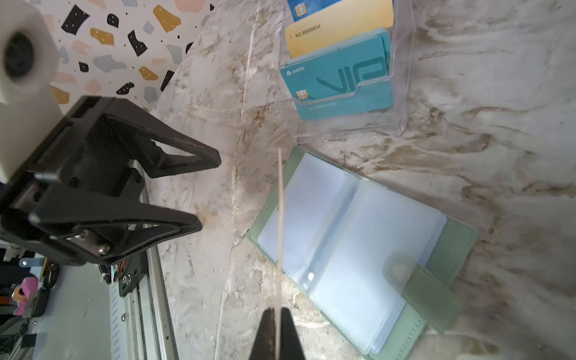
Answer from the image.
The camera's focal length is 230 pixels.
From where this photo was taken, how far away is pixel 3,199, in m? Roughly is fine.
Maybe 0.12 m.

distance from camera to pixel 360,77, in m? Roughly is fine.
Depth: 0.19 m.

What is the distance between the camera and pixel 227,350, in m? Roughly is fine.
Roughly 0.22 m from the viewpoint.

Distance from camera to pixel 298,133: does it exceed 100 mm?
Yes.

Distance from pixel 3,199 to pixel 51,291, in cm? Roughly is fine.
About 70 cm.

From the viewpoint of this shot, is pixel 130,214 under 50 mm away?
No.

